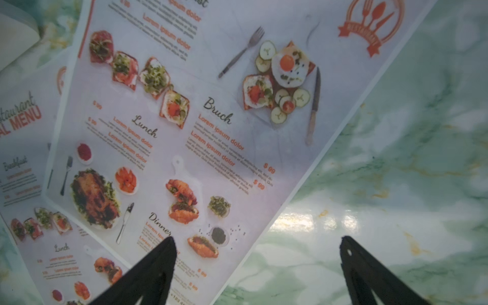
the menu at 194,134 ahead of fingertips along the gripper's axis - 6 cm.
shift to point the fingers at the menu at 194,134 - Left 5 cm, then up 4 cm.
